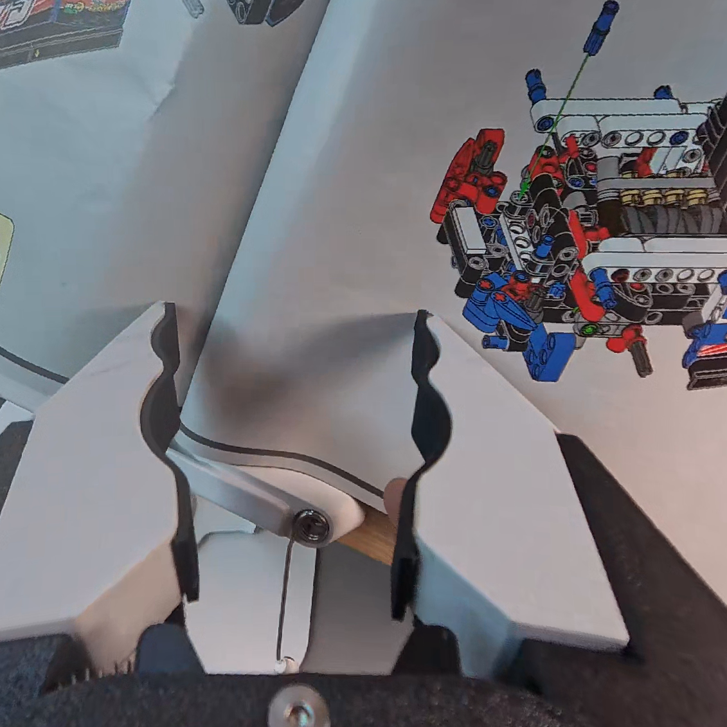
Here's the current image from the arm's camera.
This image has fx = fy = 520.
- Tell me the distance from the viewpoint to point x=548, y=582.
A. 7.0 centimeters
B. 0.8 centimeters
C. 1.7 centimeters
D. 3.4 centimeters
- A
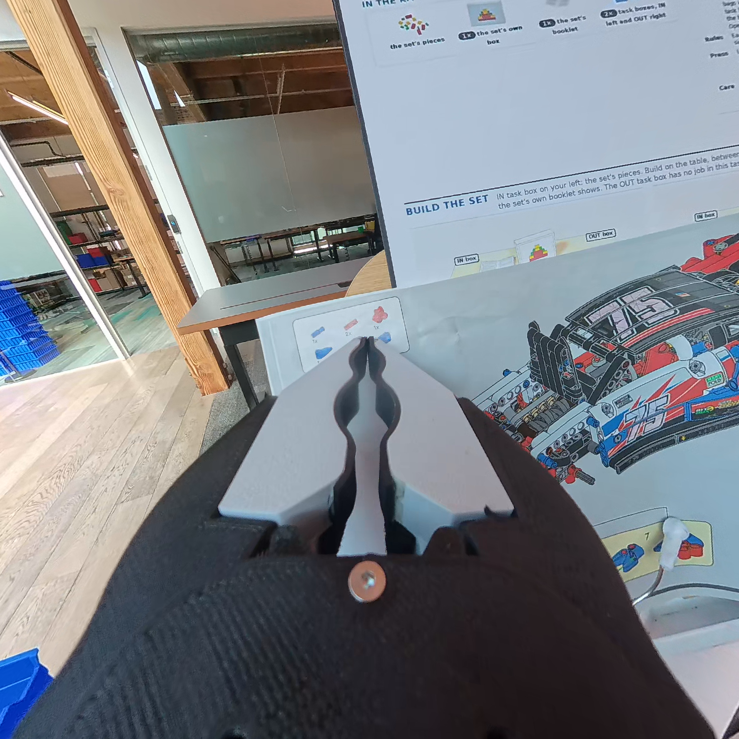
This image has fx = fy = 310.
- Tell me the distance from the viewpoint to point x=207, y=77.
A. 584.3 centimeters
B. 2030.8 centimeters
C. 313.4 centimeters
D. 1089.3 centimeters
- C
